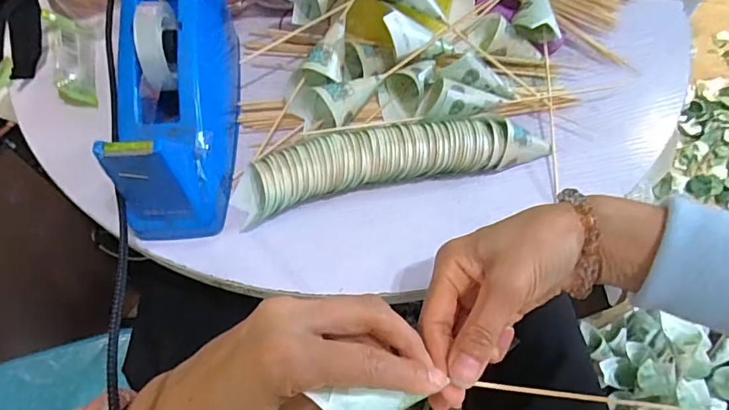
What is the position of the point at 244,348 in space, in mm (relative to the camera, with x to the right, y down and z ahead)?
(-54, 65, 220)

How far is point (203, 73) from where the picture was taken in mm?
372

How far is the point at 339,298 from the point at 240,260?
0.518 feet

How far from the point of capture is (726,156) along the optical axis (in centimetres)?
126.5

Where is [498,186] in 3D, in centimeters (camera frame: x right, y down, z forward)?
(11.1, -1.5, 40.2)

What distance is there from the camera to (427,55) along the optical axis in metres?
0.421

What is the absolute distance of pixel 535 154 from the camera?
40.7 cm

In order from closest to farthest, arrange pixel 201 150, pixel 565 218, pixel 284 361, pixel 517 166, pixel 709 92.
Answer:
pixel 284 361 → pixel 565 218 → pixel 201 150 → pixel 517 166 → pixel 709 92

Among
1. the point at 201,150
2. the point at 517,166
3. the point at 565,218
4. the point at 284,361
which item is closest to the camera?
the point at 284,361

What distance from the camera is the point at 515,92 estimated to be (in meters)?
0.423

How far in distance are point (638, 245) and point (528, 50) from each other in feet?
0.774

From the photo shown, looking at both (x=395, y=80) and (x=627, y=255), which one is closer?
(x=627, y=255)

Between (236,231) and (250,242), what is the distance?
0.015m

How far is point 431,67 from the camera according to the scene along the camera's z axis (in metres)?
0.418

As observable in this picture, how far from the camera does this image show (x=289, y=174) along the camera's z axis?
0.363 meters

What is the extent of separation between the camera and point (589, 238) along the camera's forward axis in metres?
0.267

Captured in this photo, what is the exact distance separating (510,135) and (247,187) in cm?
21.5

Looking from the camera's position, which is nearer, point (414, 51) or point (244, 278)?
point (244, 278)

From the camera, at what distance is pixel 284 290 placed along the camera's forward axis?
361 millimetres

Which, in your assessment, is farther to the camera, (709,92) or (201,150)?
(709,92)

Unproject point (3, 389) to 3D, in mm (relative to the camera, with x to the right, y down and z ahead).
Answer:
(-433, 221, 580)

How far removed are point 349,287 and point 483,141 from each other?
0.508 ft

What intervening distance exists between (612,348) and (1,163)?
88.5 centimetres
